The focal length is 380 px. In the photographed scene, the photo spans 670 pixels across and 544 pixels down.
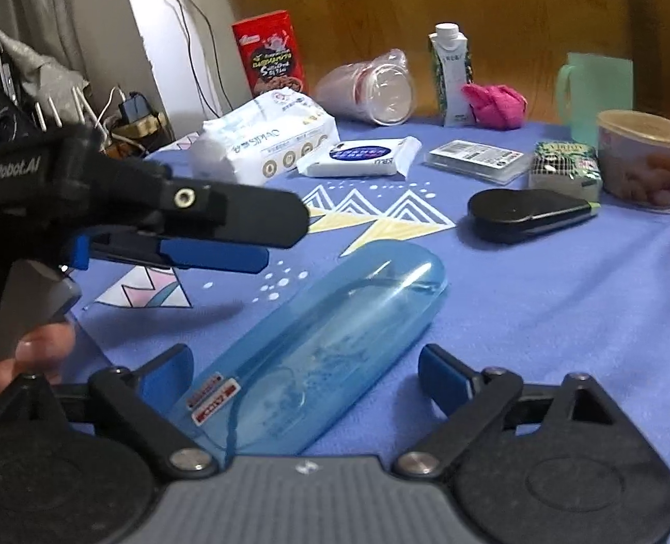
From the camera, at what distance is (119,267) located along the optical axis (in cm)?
29.3

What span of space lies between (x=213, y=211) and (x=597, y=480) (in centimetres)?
10.7

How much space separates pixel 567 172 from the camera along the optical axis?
225mm

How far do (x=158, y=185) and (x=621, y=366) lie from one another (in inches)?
7.26

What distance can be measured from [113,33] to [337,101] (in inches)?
24.75

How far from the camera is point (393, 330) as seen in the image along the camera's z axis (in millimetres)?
156

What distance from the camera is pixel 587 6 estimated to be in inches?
12.43

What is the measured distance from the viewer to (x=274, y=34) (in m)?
0.483

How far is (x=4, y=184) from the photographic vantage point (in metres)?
0.067

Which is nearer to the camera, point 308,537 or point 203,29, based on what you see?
point 308,537

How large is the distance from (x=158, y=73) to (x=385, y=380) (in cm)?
81.4

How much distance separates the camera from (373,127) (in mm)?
470

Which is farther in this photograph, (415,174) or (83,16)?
(83,16)

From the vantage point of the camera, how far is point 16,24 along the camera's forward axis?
0.874m

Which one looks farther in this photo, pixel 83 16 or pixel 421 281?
pixel 83 16

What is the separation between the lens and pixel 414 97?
0.479 m

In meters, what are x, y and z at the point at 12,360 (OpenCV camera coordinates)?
(-0.133, 0.039, 0.116)

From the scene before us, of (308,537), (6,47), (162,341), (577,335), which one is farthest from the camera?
(6,47)

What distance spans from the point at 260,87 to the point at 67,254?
490mm

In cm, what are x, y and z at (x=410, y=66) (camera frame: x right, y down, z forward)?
(12.0, -30.8, 51.8)

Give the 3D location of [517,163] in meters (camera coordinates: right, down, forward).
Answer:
(0.153, -0.088, 0.285)

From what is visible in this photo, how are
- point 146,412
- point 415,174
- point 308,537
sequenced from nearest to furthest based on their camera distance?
point 308,537 < point 146,412 < point 415,174

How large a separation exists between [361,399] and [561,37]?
50.1 cm
